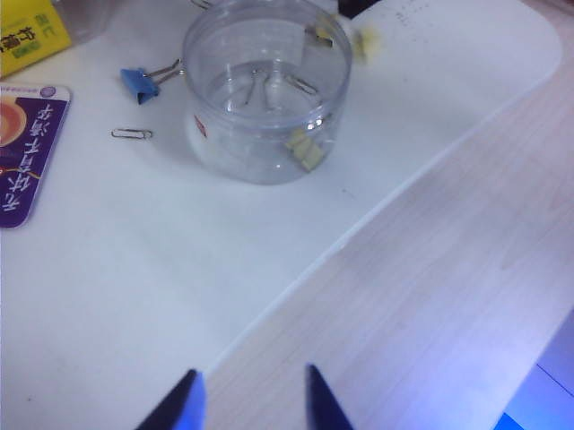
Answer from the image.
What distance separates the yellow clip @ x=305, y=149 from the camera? 288mm, roughly.
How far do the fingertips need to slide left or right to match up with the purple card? 169mm left, roughly.
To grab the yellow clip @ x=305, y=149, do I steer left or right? My answer: right.
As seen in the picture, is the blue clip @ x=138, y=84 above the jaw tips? Yes.
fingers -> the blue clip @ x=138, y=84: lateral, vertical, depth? I'd say 104mm left, 20mm up and 235mm forward.
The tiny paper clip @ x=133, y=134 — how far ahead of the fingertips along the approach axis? 210mm.
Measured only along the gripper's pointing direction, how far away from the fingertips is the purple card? 192mm in the pointing direction.
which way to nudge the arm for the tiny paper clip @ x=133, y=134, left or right For the tiny paper clip @ x=133, y=134, it's left.
